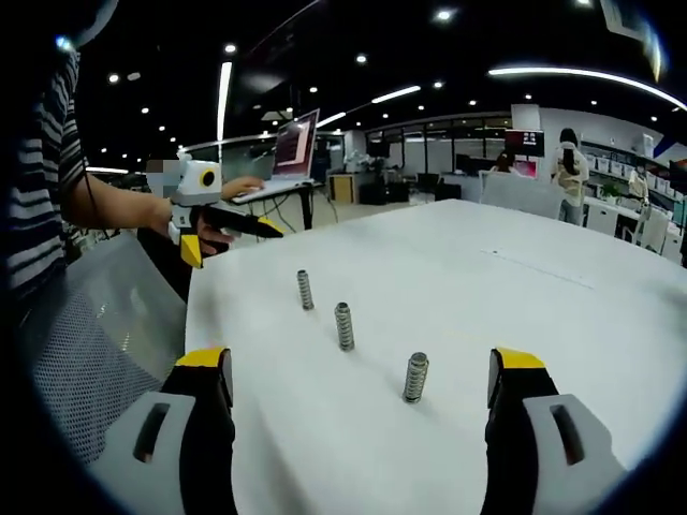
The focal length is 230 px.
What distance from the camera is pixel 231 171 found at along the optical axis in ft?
15.704

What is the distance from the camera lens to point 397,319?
282 millimetres

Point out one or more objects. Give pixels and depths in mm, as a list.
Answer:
- laptop (295, 145): 738 mm

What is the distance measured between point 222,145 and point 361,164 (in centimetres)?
355.0

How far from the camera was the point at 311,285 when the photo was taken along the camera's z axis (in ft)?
1.256

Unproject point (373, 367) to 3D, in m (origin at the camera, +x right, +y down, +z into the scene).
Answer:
(0.021, 0.113, 0.210)

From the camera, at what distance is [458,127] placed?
4.304 meters

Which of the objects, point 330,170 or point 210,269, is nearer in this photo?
point 210,269

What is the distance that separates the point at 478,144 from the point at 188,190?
548.1 cm

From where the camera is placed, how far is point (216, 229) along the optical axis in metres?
0.329

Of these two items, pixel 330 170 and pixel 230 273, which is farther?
pixel 330 170

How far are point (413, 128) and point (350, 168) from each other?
1.948m

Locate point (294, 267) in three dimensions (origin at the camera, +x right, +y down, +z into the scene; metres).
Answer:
(-0.119, 0.026, 0.460)

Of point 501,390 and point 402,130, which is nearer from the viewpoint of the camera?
point 501,390

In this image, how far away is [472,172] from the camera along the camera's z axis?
158.63 inches

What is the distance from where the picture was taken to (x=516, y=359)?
74 millimetres

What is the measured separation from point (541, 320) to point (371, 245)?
41.2 cm

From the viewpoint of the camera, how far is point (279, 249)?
1.911 ft
